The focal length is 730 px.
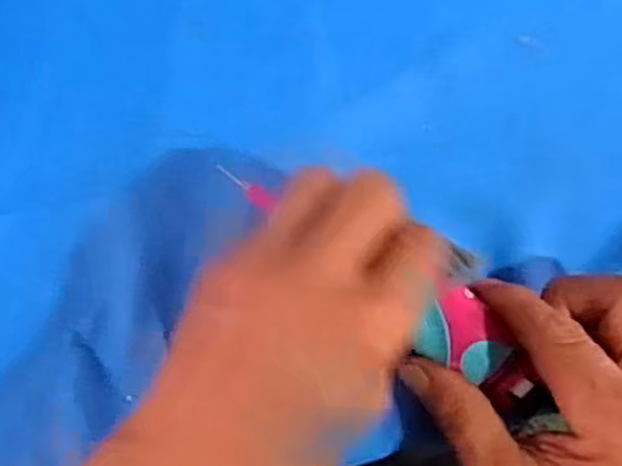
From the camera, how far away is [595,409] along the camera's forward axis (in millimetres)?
292

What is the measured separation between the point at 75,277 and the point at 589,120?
0.794 ft

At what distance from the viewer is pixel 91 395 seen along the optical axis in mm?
332

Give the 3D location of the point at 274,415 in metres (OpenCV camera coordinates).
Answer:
(-0.013, 0.060, 0.240)

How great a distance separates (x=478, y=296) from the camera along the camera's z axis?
1.096ft

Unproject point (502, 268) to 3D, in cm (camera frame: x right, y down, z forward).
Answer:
(8.1, 1.8, 36.0)

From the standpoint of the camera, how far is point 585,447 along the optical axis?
293 millimetres

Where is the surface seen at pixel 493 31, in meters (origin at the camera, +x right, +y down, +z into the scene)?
(0.076, -0.088, 0.373)

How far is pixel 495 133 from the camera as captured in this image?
368 mm

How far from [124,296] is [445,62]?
182 mm

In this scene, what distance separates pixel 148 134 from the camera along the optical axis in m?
0.359

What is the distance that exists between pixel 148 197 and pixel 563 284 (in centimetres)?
18.4

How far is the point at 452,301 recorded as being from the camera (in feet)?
1.086

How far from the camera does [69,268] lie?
34.1 centimetres

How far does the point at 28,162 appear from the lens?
354 mm

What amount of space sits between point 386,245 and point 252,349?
0.062 metres
